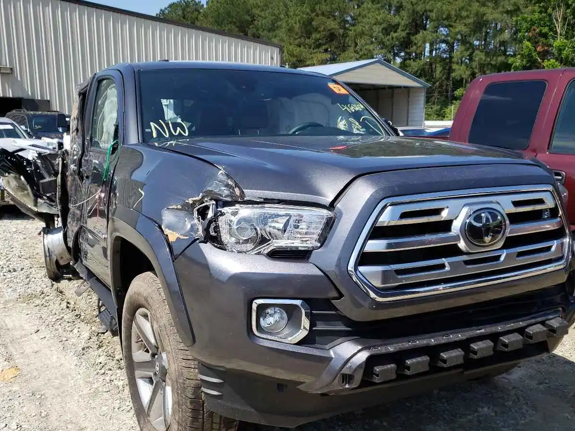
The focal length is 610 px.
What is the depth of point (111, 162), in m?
3.560
